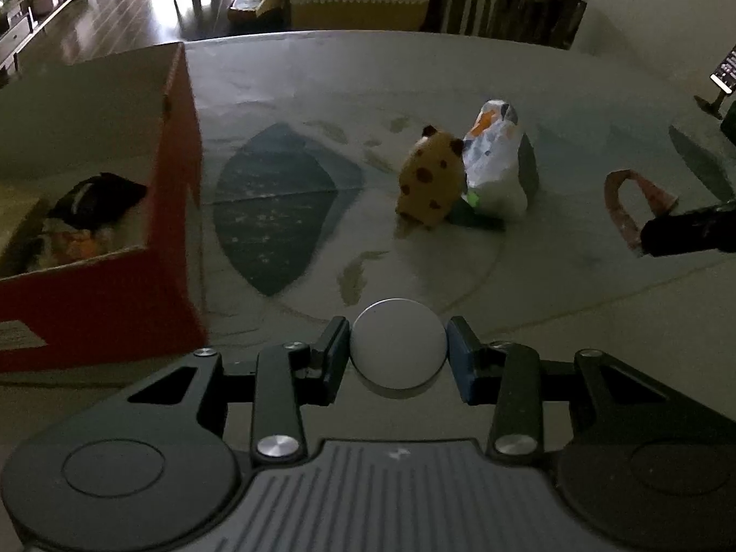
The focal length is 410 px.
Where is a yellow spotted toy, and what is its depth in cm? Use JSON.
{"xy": [432, 185], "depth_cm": 28.2}
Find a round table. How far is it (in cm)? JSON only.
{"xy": [565, 302], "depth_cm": 29.0}
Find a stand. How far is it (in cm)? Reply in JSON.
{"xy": [711, 105], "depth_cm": 65.8}
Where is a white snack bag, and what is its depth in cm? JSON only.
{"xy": [497, 166], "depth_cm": 29.4}
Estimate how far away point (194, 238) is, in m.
0.256
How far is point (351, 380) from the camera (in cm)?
23.1
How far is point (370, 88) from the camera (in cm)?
44.1
